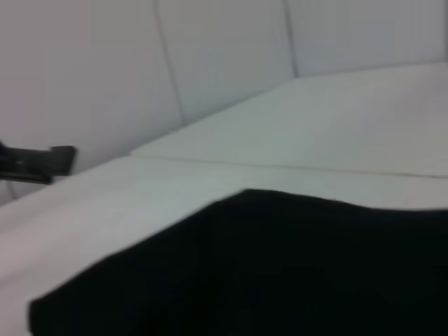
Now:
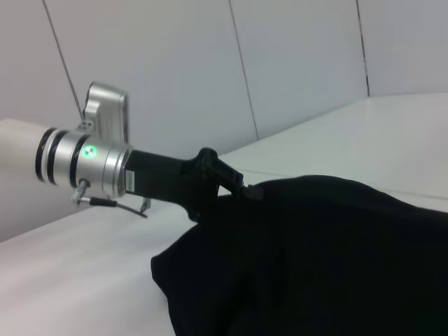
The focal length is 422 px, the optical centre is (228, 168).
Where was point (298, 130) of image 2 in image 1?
[229, 116]
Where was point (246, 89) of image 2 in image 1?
[172, 73]
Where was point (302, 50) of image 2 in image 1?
[229, 31]
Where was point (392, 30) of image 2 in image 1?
[317, 11]
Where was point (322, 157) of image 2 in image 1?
[254, 142]
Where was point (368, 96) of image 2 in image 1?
[296, 77]
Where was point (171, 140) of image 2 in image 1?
[90, 131]
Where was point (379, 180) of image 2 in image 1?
[312, 162]
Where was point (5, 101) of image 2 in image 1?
out of view
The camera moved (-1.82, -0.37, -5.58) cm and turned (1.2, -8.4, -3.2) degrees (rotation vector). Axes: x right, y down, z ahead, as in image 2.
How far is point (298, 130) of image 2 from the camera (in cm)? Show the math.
In image 1: (229, 116)
Lens distortion: small
With the camera's turn undone = (229, 116) rotated by (-1.2, 8.4, 3.2) degrees = (294, 126)
Shift in x = 294 - 298 = -4 px, too small to triangulate
Depth ≈ 105.0 cm
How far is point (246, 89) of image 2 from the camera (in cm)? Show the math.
In image 1: (172, 73)
Lens distortion: small
With the camera's turn undone = (172, 73) rotated by (-1.2, 8.4, 3.2) degrees = (239, 82)
Shift in x = 239 - 246 = -7 px, too small to triangulate
Depth ≈ 100.7 cm
